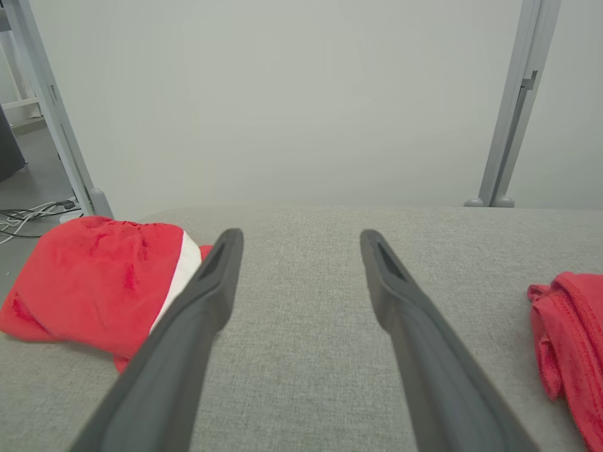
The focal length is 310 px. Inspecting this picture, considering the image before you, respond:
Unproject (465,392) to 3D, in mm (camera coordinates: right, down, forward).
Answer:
(30, 31, 55)

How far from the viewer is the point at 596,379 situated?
14.8 centimetres

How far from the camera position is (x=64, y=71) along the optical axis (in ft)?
2.202

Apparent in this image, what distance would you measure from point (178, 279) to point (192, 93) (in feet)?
1.736

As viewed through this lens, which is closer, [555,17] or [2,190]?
[555,17]

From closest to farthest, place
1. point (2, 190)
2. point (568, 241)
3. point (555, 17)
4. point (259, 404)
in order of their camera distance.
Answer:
point (259, 404)
point (568, 241)
point (555, 17)
point (2, 190)

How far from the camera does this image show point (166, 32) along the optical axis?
1.949ft

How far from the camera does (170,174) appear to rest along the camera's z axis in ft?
2.499

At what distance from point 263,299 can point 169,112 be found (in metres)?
0.585

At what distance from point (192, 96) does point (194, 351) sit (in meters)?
0.689

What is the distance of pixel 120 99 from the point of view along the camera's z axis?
68.4 cm

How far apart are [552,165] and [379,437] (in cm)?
69.5

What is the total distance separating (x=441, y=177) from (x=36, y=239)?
4.290 feet

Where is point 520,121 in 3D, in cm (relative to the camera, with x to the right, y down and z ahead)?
(43.3, -20.6, 57.4)

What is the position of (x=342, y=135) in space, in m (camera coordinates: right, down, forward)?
(0.088, -0.191, 0.637)

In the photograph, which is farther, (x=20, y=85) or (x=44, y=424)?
(x=20, y=85)

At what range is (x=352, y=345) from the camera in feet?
0.706

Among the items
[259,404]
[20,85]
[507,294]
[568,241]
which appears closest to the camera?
[259,404]

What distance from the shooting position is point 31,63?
0.690 meters

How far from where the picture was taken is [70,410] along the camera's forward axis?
0.194 m

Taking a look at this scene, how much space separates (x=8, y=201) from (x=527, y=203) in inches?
77.55

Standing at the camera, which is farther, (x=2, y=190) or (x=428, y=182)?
(x=2, y=190)

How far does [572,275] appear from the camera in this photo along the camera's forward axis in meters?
0.190
